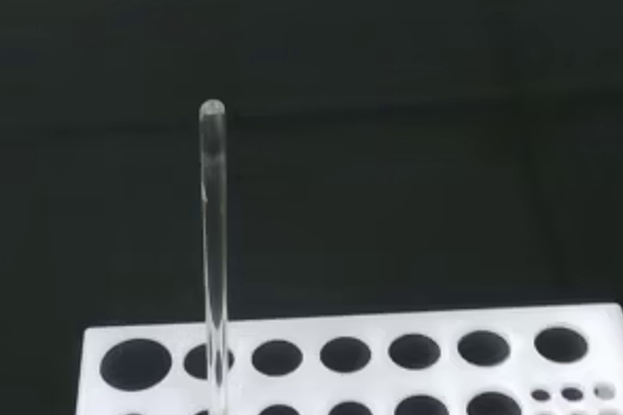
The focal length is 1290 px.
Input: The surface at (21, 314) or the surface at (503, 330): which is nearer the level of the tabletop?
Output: It's the surface at (21, 314).
